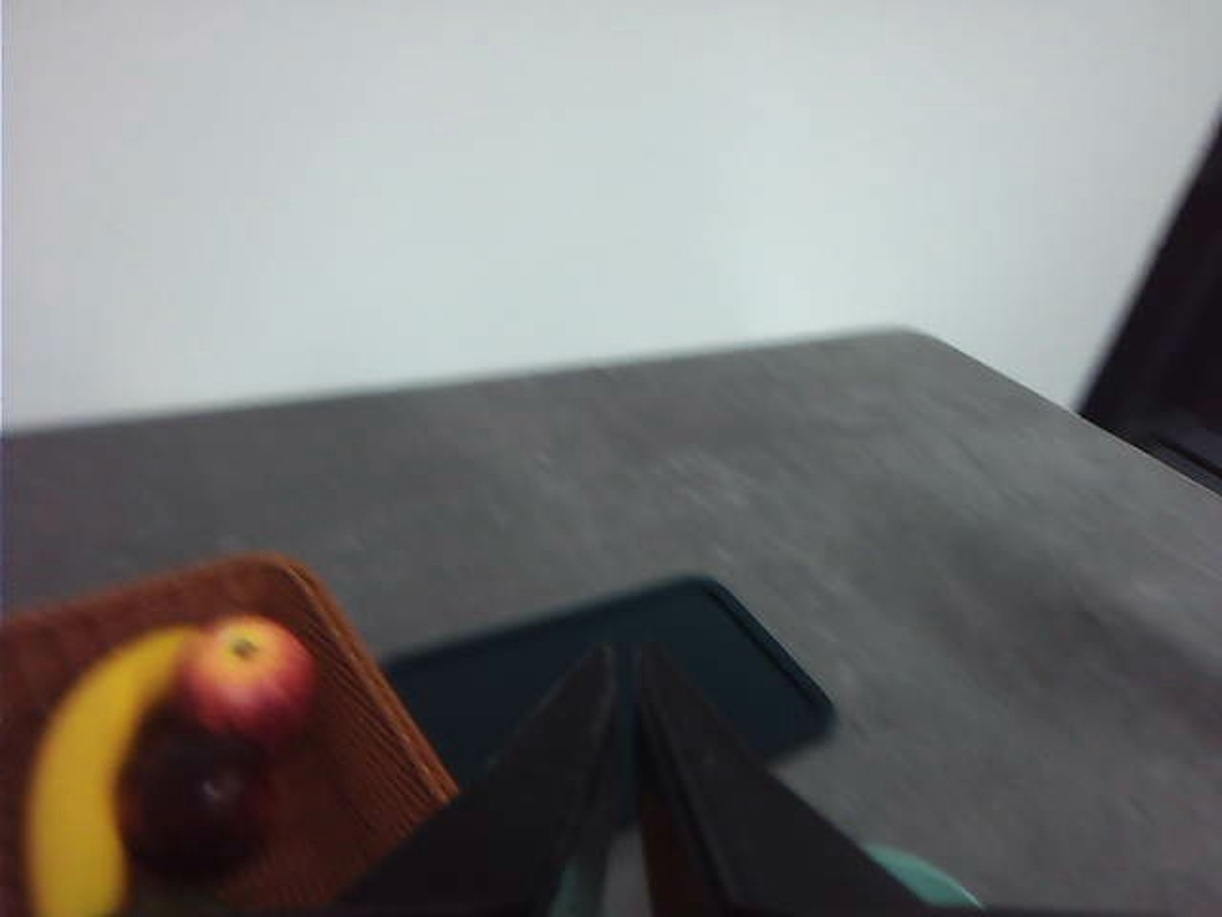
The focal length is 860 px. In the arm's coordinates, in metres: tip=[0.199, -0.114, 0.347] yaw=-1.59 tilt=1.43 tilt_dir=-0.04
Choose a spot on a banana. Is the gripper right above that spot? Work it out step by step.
Banana: pixel (73, 845)
Where the gripper would land: below the image
Offset right in the image ≈ -0.203 m
Offset up in the image ≈ 0.151 m
Image right, in the arm's axes = (cos(yaw), sin(yaw)) = (cos(-1.59), sin(-1.59)) = (-0.019, -1.000)
Image up, in the arm's axes = (-sin(yaw), cos(yaw)) = (1.000, -0.019)
Move = offset right * image right + offset up * image up = -0.203 * (-0.019, -1.000) + 0.151 * (1.000, -0.019) = (0.155, 0.200) m
Target = tip + move = (0.199, -0.114) + (0.155, 0.200) = (0.354, 0.086) m
Distance to move = sqrt(0.155^2 + 0.200^2) = 0.253 m
Lined up (within 0.02 m)? 0.253 >= 0.02, so no
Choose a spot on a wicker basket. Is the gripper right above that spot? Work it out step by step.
Wicker basket: pixel (367, 778)
Where the gripper would land: below the image
Offset right in the image ≈ -0.094 m
Offset up in the image ≈ 0.214 m
Image right, in the arm's axes = (cos(yaw), sin(yaw)) = (cos(-1.59), sin(-1.59)) = (-0.019, -1.000)
Image up, in the arm's axes = (-sin(yaw), cos(yaw)) = (1.000, -0.019)
Move = offset right * image right + offset up * image up = -0.094 * (-0.019, -1.000) + 0.214 * (1.000, -0.019) = (0.216, 0.090) m
Target = tip + move = (0.199, -0.114) + (0.216, 0.090) = (0.415, -0.024) m
Distance to move = sqrt(0.216^2 + 0.090^2) = 0.234 m
Lined up (within 0.02 m)? 0.234 >= 0.02, so no
